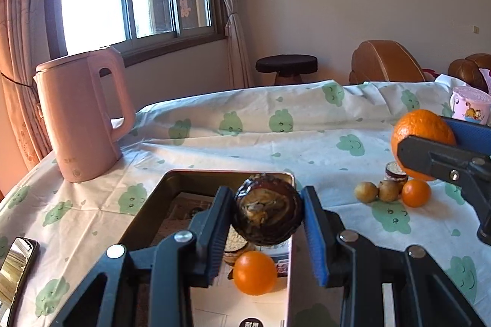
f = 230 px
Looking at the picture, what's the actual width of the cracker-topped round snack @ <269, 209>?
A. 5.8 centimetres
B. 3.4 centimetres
B

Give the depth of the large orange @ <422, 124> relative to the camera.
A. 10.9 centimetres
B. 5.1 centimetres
A

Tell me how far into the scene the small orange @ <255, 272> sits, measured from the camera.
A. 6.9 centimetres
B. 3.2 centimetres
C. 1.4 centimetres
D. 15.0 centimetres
D

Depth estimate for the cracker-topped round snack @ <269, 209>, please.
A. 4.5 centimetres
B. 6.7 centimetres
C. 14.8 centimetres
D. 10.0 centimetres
D

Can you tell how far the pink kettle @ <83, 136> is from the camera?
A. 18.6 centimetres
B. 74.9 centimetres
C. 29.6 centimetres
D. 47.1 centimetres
C

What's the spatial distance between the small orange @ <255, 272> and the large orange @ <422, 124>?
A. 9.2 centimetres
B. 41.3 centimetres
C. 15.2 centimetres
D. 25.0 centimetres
C

